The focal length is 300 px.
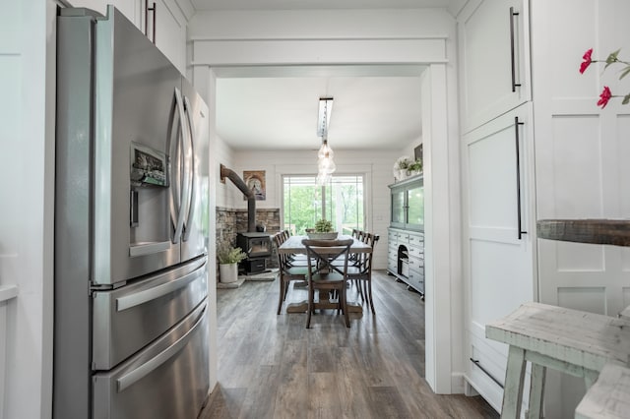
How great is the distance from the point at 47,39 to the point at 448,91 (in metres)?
2.01

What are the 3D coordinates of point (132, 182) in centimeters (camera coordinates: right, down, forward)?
(-63, -9, 104)

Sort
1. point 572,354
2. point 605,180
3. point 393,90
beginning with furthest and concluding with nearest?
point 393,90, point 605,180, point 572,354

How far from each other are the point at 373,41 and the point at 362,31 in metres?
0.09

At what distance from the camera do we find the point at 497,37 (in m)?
1.59

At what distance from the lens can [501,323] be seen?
1034 mm

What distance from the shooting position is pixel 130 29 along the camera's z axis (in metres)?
1.03

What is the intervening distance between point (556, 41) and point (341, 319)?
2.92 m

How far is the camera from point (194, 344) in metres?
1.48

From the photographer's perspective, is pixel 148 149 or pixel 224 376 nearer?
pixel 148 149

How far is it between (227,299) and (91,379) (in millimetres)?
3359

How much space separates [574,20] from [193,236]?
2026mm

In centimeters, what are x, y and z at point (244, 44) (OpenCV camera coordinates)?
(-46, -108, 197)

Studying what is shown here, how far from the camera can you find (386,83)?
335cm

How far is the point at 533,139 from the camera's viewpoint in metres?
1.35

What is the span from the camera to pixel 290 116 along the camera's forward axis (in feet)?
14.5

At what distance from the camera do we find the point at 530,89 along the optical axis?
1.36 m

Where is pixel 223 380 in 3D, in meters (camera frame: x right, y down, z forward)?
(-0.63, 1.18, 2.07)

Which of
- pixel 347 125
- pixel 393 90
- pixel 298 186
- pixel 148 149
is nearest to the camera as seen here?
pixel 148 149

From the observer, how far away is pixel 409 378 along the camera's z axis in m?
2.08

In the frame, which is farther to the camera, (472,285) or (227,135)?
(227,135)

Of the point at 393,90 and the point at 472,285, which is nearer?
the point at 472,285

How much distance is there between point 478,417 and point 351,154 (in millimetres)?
5522
